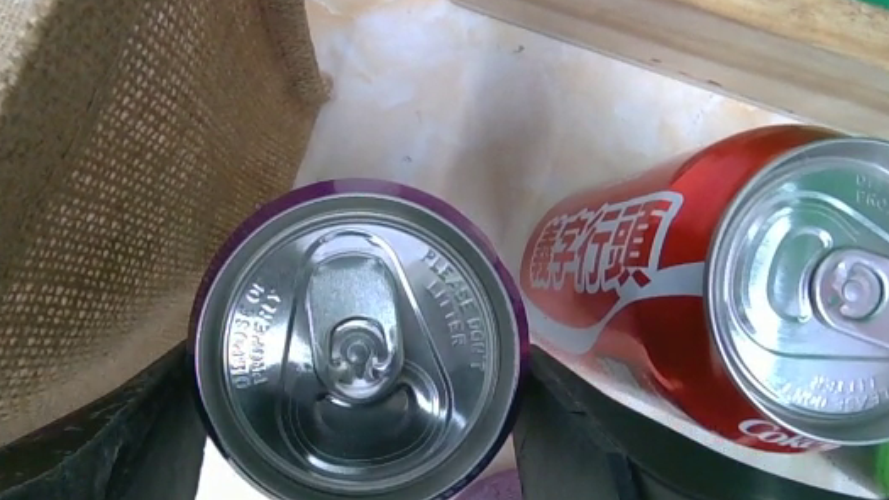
**Question:** Distance between end-effector fingertips and the silver-topped purple beverage can located at x=359, y=329? I need it in m.
**Answer:** 0.032 m

